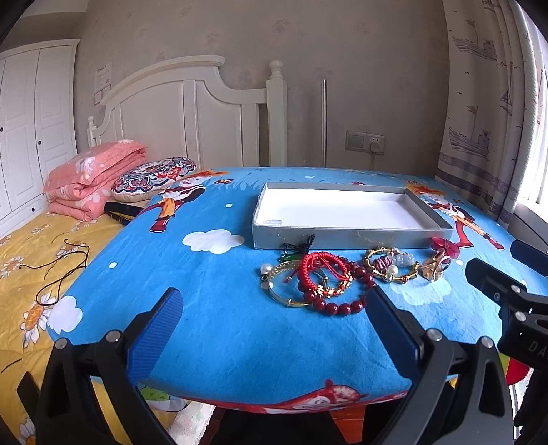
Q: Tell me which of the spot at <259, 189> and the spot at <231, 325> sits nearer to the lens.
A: The spot at <231, 325>.
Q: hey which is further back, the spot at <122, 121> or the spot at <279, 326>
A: The spot at <122, 121>.
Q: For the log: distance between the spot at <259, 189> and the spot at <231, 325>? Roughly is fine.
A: 346 millimeters.
